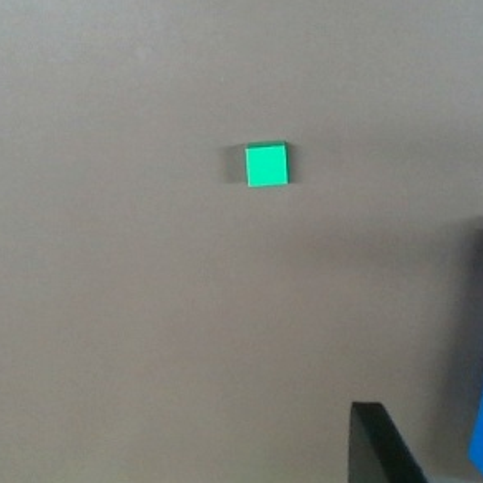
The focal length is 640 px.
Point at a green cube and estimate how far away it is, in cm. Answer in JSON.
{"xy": [265, 157], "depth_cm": 57.9}
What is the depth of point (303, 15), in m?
0.575
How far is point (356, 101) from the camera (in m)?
0.589
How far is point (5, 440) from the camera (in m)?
0.692
